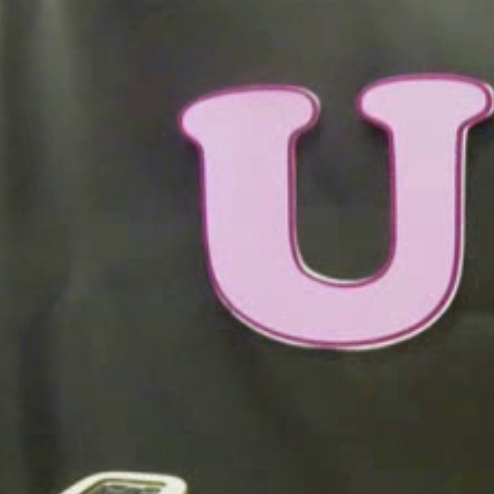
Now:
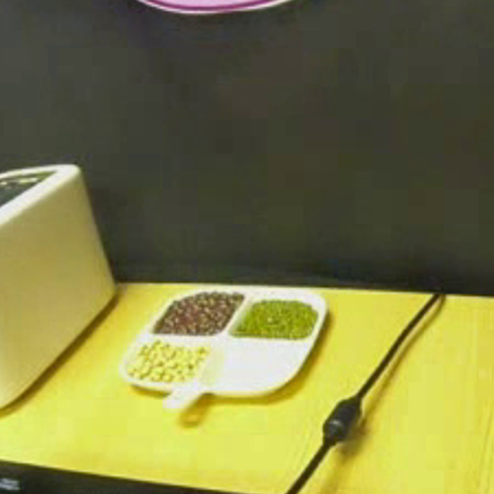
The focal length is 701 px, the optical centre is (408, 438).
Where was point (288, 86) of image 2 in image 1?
[379, 423]
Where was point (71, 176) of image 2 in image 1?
[180, 489]
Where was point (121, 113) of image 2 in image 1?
[216, 423]
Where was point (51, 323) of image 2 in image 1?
out of view
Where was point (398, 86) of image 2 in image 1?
[472, 428]
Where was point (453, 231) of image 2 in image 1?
out of view
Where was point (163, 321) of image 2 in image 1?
out of view
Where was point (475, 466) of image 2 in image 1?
out of view
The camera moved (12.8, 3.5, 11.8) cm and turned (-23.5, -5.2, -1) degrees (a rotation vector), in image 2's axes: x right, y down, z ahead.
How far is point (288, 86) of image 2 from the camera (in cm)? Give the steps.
In image 1: (379, 423)
Lens distortion: too large to triangulate
Depth by eye: about 48.8 cm
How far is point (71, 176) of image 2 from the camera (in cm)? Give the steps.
In image 1: (180, 489)
Lens distortion: too large to triangulate
Depth by eye: about 50.3 cm
